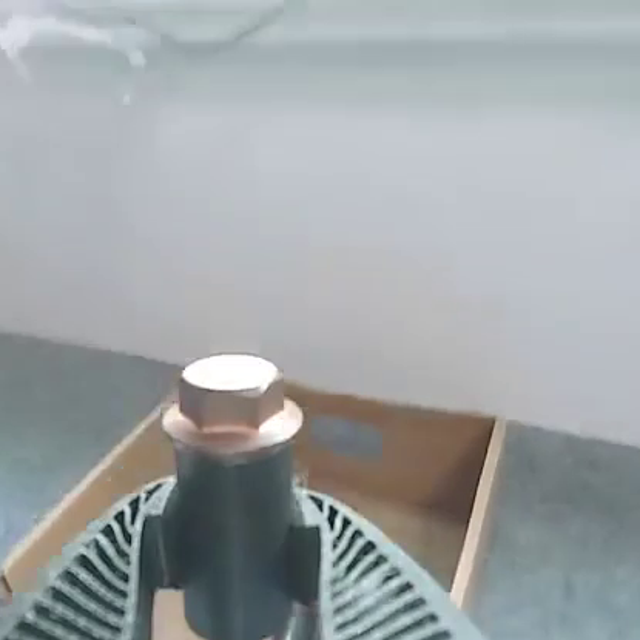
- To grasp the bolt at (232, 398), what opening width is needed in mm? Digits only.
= 17
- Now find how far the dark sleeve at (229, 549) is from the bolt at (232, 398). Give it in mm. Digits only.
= 24
